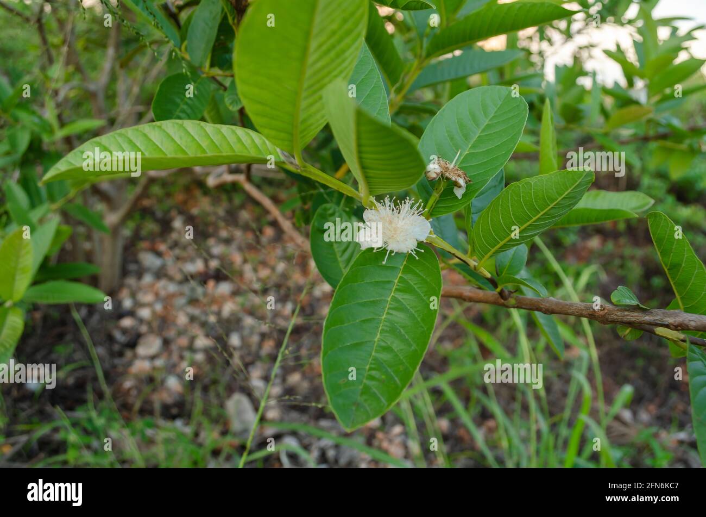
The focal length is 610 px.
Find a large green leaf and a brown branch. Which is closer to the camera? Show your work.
Large green leaf: pixel (171, 148), depth: about 21.9 cm
Brown branch: pixel (262, 201), depth: about 45.0 cm
Depths: 21.9 < 45.0
Closer: large green leaf
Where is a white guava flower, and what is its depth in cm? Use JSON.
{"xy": [394, 226], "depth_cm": 26.4}
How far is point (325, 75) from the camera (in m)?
0.211
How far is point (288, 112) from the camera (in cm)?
21.9
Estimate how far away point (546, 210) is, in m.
0.250
